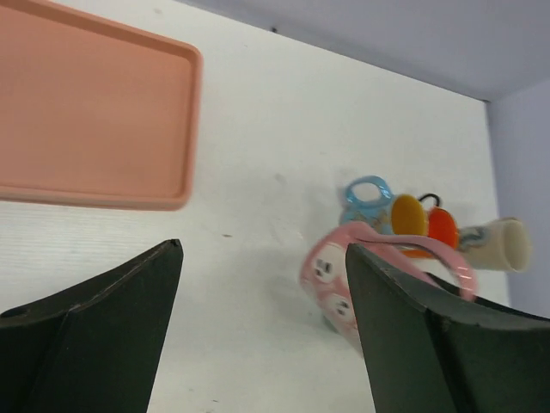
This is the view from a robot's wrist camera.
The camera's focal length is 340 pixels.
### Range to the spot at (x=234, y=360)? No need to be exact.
47 centimetres

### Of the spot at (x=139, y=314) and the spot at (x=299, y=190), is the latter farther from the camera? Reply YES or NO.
YES

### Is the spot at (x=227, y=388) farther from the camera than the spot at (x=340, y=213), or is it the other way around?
the spot at (x=340, y=213)

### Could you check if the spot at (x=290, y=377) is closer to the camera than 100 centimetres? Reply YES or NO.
YES

